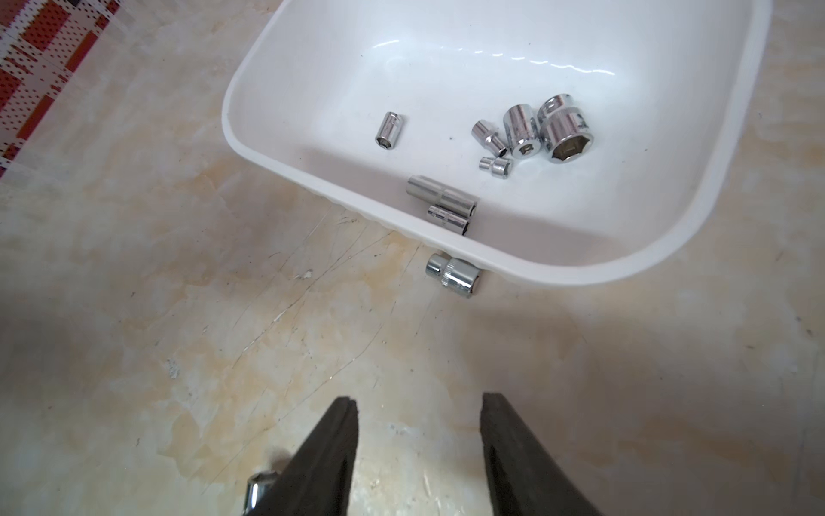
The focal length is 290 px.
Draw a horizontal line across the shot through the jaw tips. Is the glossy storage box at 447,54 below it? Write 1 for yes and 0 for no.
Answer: 0
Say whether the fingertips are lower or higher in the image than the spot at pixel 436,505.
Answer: higher
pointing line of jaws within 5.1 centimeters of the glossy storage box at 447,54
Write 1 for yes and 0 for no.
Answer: 0
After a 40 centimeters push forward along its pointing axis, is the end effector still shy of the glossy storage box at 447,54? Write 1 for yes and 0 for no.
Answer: 0
